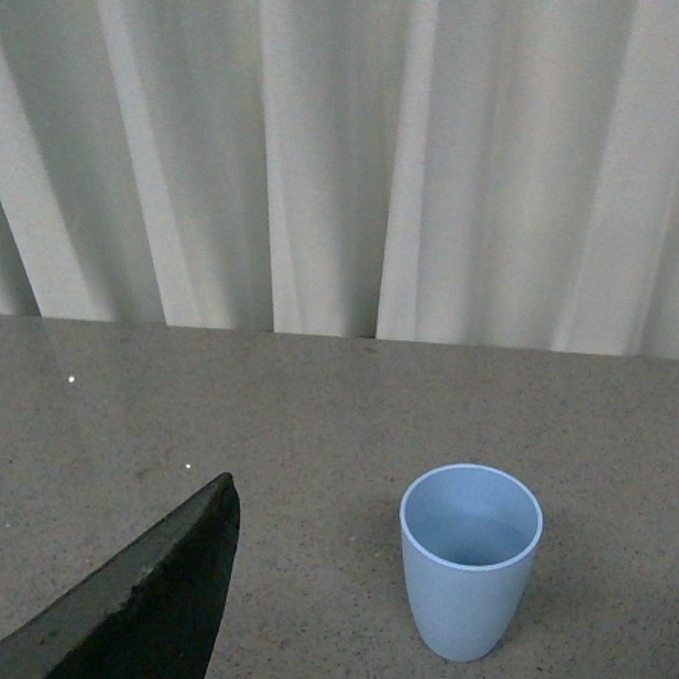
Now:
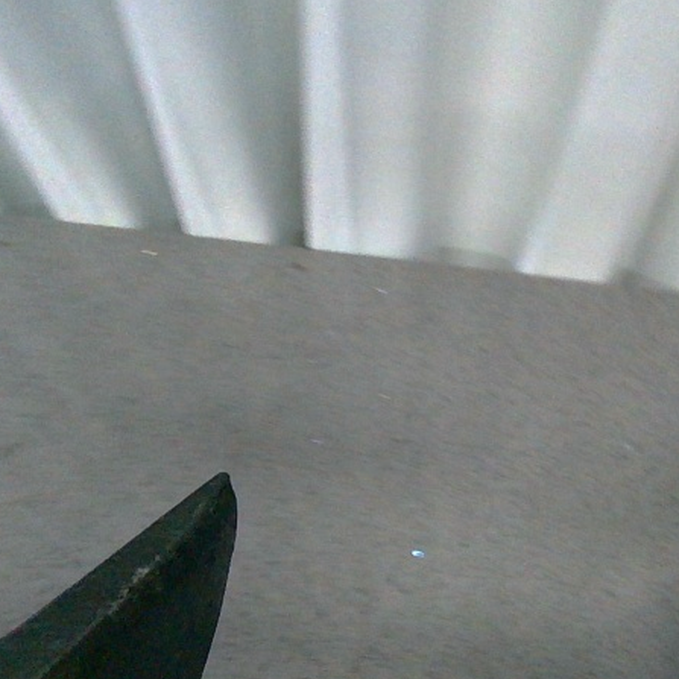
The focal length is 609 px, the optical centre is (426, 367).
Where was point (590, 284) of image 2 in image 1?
[608, 356]
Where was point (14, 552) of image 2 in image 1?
hidden
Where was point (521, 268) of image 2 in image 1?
[552, 345]
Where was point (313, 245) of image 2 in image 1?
[381, 335]
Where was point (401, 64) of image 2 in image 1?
[462, 183]
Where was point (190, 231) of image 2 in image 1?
[279, 329]
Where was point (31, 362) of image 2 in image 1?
[156, 414]
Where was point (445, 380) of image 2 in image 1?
[504, 420]
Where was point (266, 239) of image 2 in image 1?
[340, 333]
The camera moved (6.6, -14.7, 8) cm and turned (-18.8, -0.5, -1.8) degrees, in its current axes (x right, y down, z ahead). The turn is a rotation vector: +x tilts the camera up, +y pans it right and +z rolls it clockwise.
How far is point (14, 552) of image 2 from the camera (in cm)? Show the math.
In image 1: hidden, so can't triangulate
Depth by eye ≈ 38.3 cm
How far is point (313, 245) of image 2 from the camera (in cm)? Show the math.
In image 1: (381, 335)
Lens distortion: small
Without the rotation = (381, 335) rotated by (18.8, 0.5, 1.8) degrees = (388, 122)
Shift in y = 122 − 245 = -123 px
Pixels from centre = 122 − 367 = -245 px
Depth = (focal length × move down − pixels from centre × move ahead) / shift = (609 × (-14.7) − (-245) × 8) / (-123) = (-8952.3 − (-1960)) / (-123) = -6992.3 / (-123) = 56.8 cm
